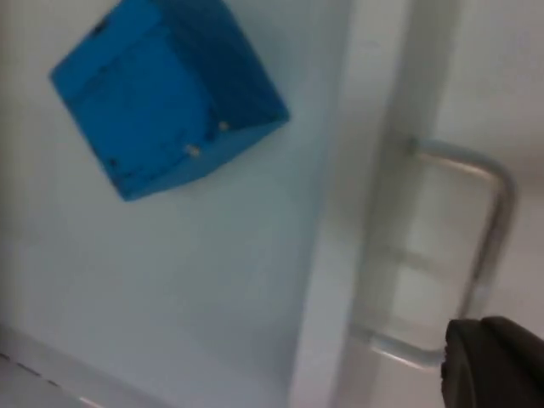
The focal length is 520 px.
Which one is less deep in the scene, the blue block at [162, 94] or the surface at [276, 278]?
the blue block at [162, 94]

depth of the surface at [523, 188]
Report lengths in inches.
approx. 6.4 inches

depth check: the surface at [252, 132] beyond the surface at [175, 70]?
yes

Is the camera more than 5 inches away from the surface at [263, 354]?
yes

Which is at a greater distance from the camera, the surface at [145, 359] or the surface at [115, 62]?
the surface at [145, 359]

